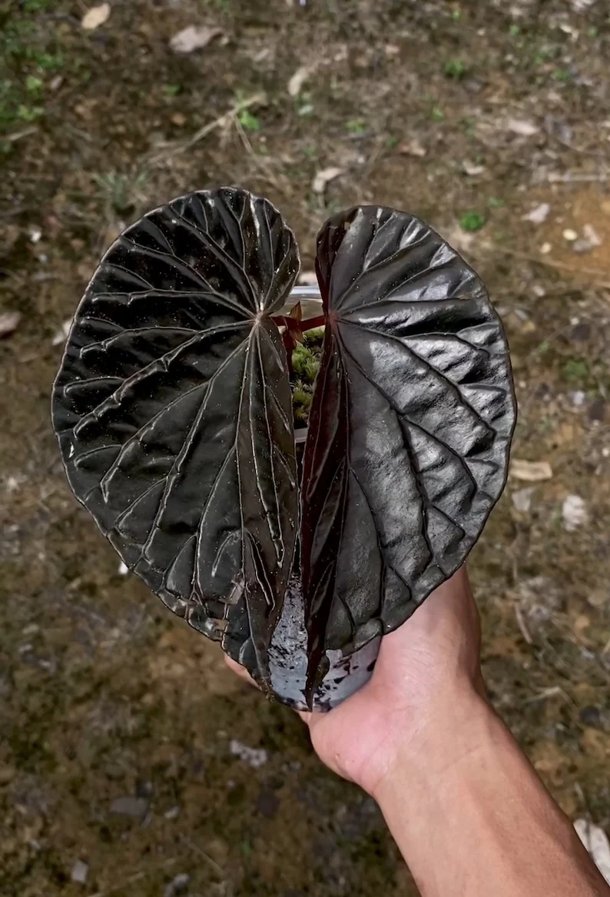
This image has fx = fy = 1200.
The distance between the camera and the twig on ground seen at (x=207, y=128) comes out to 103.0 cm.
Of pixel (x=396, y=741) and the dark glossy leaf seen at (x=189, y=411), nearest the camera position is the dark glossy leaf seen at (x=189, y=411).
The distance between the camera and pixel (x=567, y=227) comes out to 100.8 cm.
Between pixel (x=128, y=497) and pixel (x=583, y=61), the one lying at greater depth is pixel (x=583, y=61).
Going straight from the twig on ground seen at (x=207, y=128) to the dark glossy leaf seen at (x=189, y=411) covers 54.7 cm.
